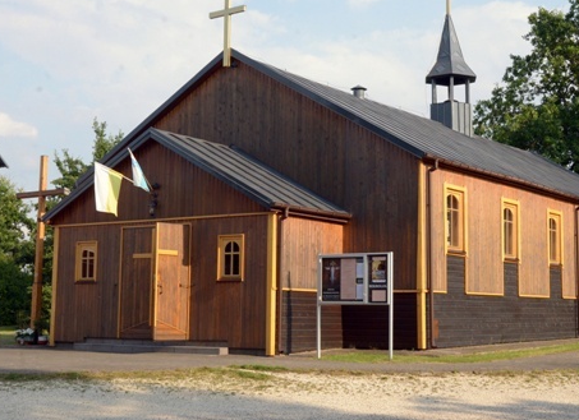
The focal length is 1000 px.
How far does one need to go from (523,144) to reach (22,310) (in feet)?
78.9

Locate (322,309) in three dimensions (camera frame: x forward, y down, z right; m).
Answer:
(22.37, 2.22, 0.74)

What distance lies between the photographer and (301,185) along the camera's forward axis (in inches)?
949

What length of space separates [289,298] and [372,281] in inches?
91.7

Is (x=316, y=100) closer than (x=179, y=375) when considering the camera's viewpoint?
No

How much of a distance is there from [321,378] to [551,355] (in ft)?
24.1

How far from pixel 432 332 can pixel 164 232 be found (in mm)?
6254

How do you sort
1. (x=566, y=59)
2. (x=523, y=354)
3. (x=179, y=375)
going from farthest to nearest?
(x=566, y=59), (x=523, y=354), (x=179, y=375)

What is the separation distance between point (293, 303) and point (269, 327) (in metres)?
0.88

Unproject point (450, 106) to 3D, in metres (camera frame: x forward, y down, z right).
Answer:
(33.61, -3.50, 5.45)

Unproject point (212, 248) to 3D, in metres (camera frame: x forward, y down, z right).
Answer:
(21.78, 0.83, -1.66)

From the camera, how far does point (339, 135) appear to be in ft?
77.4

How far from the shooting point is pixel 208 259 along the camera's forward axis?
21.9 metres

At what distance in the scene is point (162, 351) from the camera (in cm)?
2159

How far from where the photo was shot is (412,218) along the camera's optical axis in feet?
72.7

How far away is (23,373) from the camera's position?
15.3 m

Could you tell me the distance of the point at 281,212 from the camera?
21.1m

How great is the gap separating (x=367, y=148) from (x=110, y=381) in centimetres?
1044

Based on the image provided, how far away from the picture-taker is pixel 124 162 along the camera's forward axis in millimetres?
23733

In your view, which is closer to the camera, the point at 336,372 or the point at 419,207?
the point at 336,372

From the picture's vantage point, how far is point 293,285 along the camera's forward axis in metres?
21.2

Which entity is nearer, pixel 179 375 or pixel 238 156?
pixel 179 375

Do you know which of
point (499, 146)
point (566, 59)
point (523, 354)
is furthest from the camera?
point (566, 59)
